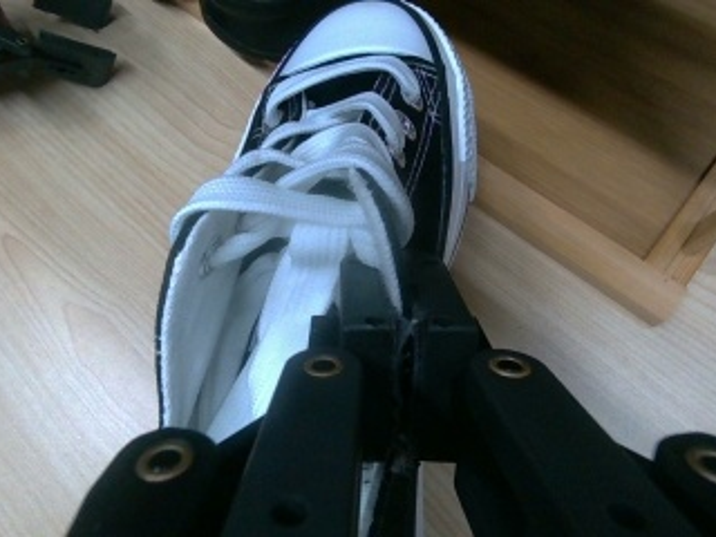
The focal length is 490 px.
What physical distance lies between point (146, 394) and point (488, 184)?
0.634ft

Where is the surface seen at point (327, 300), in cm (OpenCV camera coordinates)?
(-0.7, 0.8, 11.6)

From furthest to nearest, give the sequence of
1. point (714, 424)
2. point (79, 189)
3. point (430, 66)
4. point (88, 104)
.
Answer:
point (88, 104) → point (79, 189) → point (714, 424) → point (430, 66)

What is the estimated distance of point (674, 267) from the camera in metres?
0.225

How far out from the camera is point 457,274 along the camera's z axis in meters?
0.238

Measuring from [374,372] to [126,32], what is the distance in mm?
320

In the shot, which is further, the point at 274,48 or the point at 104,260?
the point at 274,48

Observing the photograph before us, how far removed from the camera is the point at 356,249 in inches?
4.61

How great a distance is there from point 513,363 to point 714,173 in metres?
0.232

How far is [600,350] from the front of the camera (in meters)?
0.222

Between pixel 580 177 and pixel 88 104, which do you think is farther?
pixel 88 104

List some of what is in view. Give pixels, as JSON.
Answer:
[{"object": "sneaker", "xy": [359, 135]}]

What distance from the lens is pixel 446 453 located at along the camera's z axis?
82mm

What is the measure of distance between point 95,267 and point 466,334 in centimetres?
22.9

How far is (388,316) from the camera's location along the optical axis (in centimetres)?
8.5

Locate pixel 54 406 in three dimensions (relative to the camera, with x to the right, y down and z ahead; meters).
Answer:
(-0.144, 0.065, 0.224)

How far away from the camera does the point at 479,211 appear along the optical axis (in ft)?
0.815

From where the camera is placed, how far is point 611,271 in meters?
0.225
